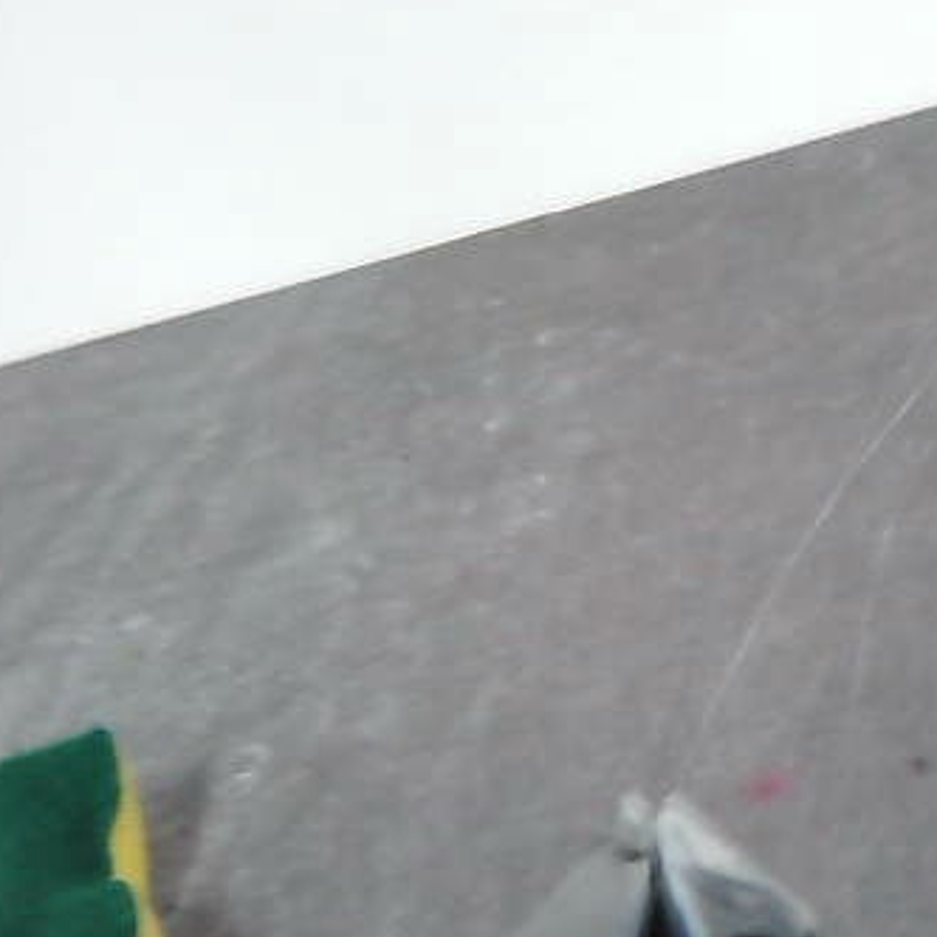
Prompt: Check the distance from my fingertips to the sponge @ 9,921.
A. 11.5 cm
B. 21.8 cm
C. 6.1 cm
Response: B

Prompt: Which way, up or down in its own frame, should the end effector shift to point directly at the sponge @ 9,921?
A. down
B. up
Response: A

